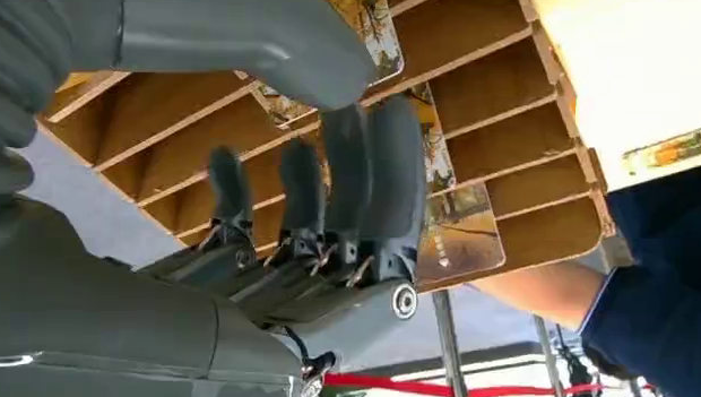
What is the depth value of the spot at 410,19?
roughly 17.4 cm
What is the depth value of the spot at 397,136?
roughly 13.8 cm
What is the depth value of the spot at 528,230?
roughly 22.4 cm
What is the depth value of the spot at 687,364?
roughly 53.8 cm
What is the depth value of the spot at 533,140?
roughly 18.7 cm
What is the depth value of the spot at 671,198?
roughly 69.0 cm
